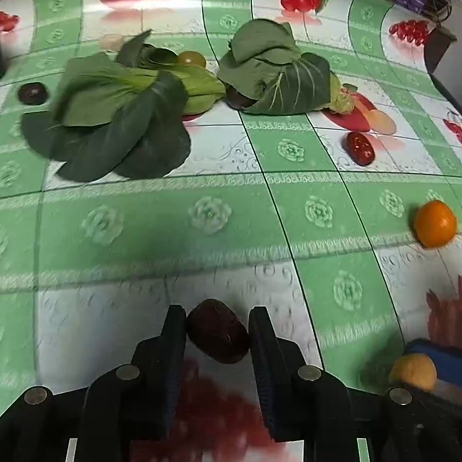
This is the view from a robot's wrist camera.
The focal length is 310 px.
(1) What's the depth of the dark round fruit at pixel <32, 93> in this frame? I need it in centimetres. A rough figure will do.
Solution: 19 centimetres.
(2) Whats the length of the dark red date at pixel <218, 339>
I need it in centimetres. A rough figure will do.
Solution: 3 centimetres.
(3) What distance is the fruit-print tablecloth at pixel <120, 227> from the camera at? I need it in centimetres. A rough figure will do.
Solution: 16 centimetres.
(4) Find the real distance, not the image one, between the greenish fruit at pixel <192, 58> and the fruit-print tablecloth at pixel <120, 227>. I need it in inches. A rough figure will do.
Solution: 6 inches.
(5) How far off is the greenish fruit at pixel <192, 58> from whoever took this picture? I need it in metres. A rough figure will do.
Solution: 0.21 metres.
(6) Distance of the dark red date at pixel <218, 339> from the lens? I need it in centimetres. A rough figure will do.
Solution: 11 centimetres.
